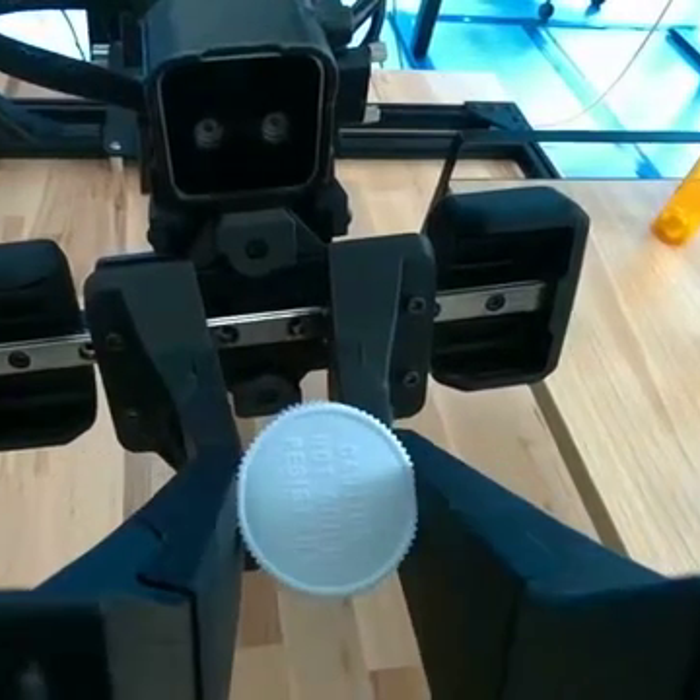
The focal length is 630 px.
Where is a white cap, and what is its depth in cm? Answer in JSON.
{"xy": [327, 477], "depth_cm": 8.7}
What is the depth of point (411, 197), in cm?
61.6
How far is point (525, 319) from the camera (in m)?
0.189
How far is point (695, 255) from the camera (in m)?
0.365
